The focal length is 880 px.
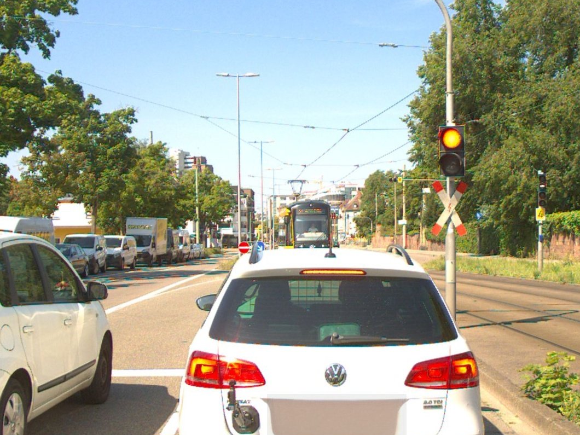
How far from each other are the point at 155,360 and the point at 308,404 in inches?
280

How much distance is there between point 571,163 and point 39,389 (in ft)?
157

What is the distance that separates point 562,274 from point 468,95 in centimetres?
3070

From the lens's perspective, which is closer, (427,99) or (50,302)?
(50,302)

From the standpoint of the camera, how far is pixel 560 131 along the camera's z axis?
52.4 m

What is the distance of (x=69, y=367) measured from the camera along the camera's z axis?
271 inches

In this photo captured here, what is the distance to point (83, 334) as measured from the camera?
746cm

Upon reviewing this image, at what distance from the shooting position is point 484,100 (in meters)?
55.8

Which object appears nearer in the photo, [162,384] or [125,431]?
[125,431]

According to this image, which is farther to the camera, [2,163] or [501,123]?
[501,123]

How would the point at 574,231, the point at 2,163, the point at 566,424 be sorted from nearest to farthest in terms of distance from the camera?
the point at 566,424, the point at 2,163, the point at 574,231

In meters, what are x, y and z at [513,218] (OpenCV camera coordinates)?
(13.62, 0.02, 53.51)

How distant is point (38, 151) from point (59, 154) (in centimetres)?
112

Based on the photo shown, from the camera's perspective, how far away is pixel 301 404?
4407mm

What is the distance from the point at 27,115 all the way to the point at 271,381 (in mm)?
32778

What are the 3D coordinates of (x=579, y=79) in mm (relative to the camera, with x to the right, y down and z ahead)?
(16439, -7445, 49812)

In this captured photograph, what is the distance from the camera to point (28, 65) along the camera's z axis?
32.9m

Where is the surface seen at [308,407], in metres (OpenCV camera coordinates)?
(0.09, 0.91, 4.41)

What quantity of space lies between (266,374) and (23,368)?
1.97 metres

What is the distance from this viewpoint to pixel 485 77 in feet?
183

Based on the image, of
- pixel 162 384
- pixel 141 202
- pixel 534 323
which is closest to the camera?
pixel 162 384

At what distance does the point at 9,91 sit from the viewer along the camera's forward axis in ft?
105

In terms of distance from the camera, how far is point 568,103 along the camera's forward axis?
49525 mm
